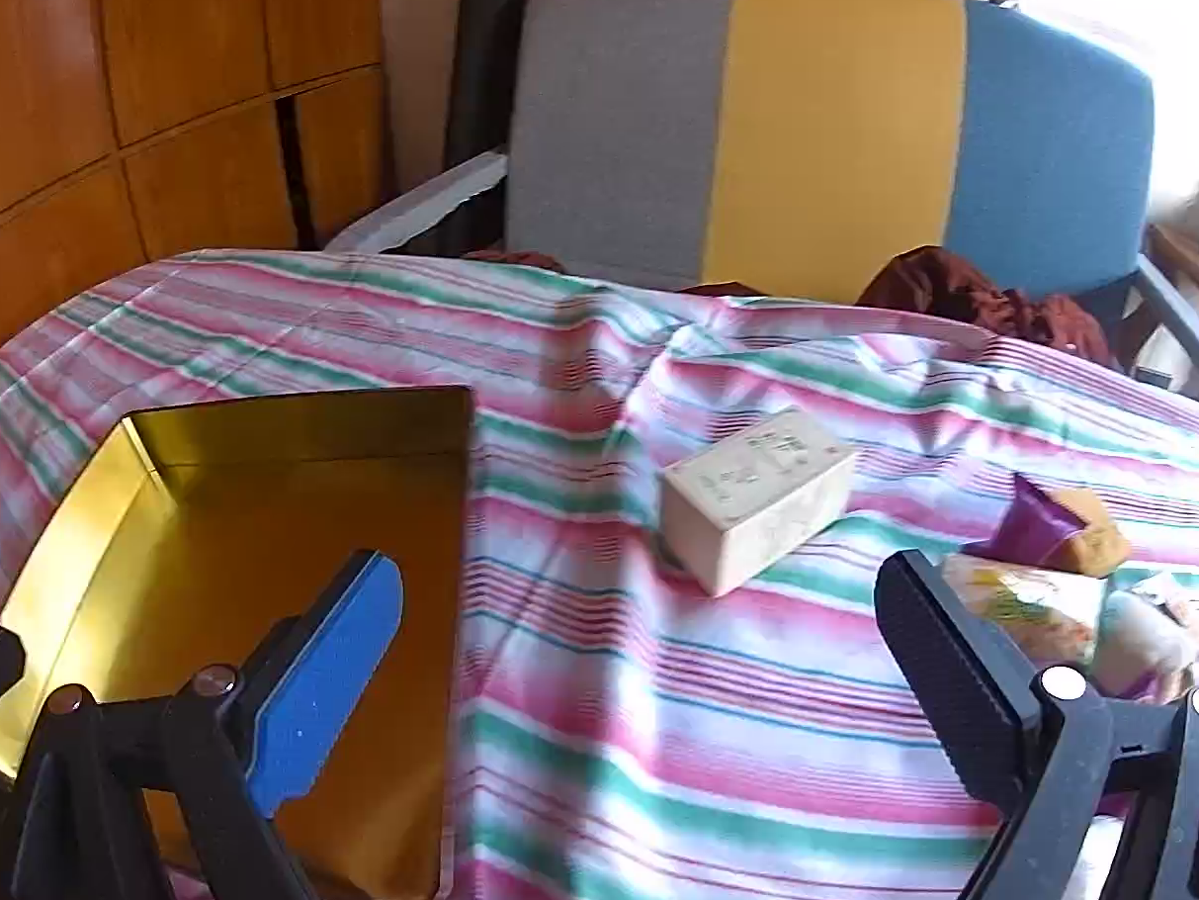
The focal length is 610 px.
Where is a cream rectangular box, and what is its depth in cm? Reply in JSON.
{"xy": [753, 495], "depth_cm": 27.6}
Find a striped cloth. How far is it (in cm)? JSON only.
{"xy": [700, 752], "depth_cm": 21.7}
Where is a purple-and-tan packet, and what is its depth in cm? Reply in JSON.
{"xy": [1056, 526], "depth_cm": 26.7}
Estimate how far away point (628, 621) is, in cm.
25.4
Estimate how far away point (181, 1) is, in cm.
67.4
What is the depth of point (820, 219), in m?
0.898
